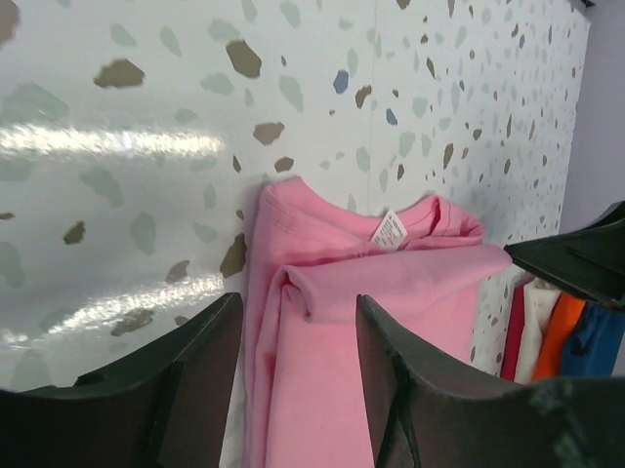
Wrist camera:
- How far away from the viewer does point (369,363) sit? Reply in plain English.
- Approximately 11.2 cm.
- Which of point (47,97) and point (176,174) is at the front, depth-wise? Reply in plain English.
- That would be point (47,97).
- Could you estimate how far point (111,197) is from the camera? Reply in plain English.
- Around 16.0 cm.
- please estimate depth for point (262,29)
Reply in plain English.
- Somewhere near 19.5 cm.
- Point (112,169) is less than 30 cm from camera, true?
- Yes.
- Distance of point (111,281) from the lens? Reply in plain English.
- The camera is 16.6 cm from point (111,281).
